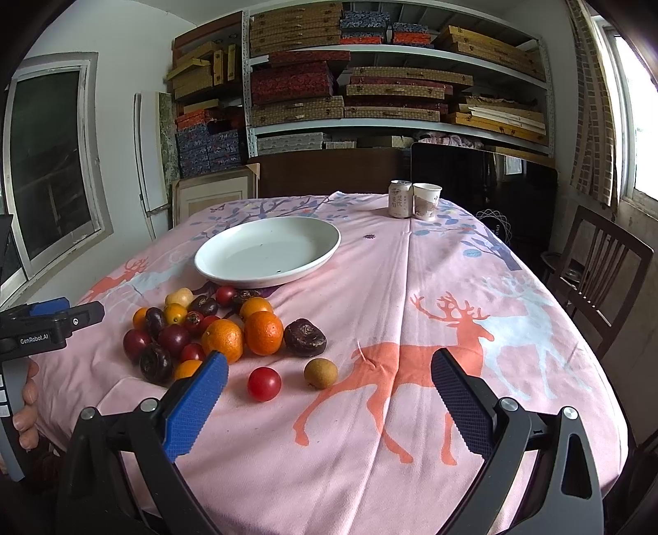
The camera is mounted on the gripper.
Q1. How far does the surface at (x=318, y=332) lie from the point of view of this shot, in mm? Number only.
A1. 256

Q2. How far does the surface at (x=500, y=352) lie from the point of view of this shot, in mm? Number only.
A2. 222

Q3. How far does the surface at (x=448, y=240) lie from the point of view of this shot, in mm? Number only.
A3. 464

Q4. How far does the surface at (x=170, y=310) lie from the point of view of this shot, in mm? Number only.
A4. 269

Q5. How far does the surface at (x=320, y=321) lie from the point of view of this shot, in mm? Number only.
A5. 298

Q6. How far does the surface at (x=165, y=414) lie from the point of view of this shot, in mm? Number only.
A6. 60

